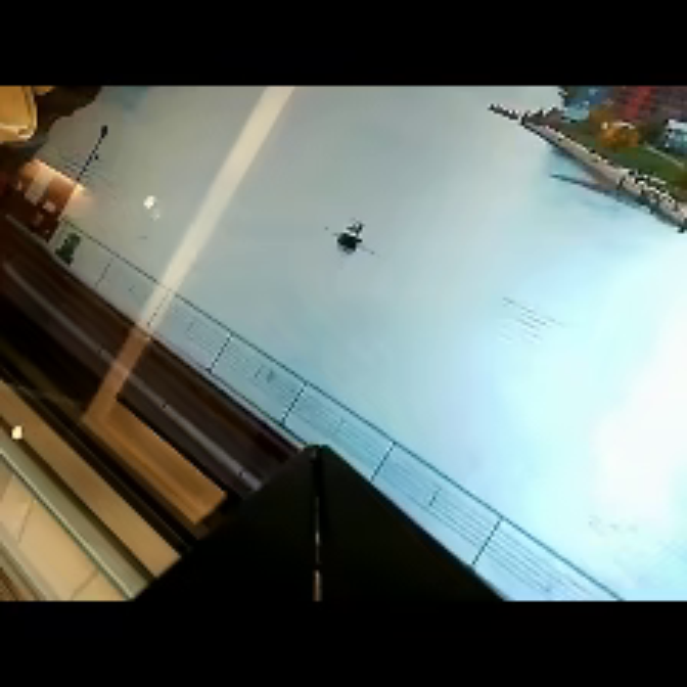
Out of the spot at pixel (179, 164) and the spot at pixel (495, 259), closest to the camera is the spot at pixel (495, 259).
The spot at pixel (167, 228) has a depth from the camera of 62.9 centimeters.
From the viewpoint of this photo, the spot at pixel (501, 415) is 43.9 centimeters away.
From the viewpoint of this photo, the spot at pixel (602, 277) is 42.7 centimeters away.
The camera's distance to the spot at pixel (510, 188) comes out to 47.3 centimeters.
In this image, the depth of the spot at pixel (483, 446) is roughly 44.0 centimeters.
